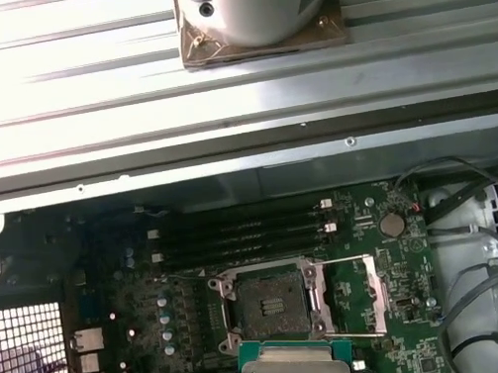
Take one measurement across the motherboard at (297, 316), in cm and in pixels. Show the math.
Real size ≈ 28.4 cm
Edges: (104, 337), (440, 302)
Apparent size = √((440 - 104)² + (337 - 302)²) = 338 px
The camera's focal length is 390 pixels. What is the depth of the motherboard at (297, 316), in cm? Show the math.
Depth = focal length · real size / apparent size = 390 · 28.4 / 338 = 32.8 cm
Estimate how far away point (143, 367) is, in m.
0.332
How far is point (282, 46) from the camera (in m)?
0.369
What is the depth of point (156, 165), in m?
0.198
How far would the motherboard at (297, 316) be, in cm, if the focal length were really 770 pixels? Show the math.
Depth = focal length · real size / apparent size = 770 · 28.4 / 338 = 64.7 cm
